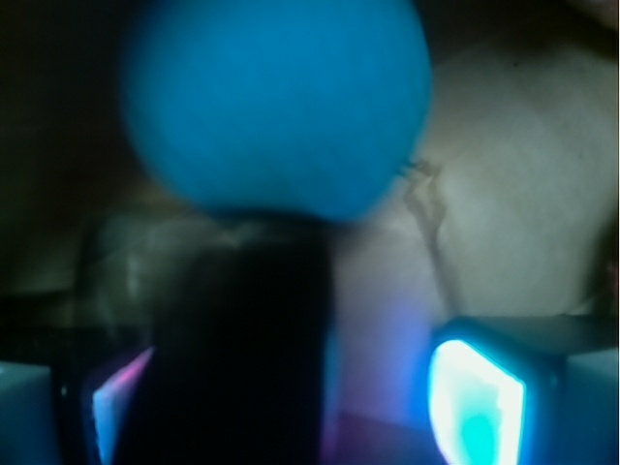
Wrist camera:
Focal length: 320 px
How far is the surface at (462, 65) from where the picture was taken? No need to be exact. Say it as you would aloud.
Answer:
seven centimetres
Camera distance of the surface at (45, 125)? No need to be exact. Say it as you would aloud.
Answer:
seven centimetres
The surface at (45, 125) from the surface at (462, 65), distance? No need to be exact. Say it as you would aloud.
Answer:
ten centimetres
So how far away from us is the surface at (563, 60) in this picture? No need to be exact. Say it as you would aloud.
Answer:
six centimetres
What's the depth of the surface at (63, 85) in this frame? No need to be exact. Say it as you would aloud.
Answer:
seven centimetres
